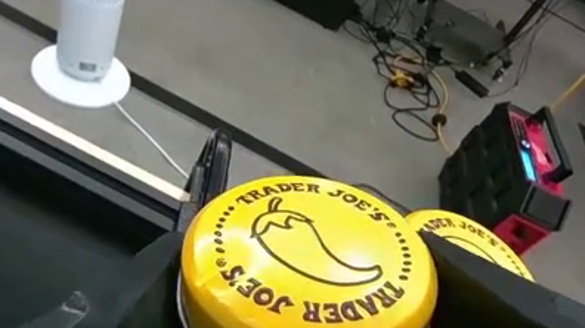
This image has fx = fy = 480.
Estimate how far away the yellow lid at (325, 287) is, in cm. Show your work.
Physical size: about 4.4 cm
Edge pixels: (182, 287), (435, 287)
Size in pixels = 435 - 182 = 253 px
Distance from the camera = focal length * physical size / size in pixels = 480 * 4.4 / 253 = 8.3 cm
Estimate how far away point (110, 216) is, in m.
0.228
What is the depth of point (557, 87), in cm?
298.7
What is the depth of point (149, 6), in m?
1.992
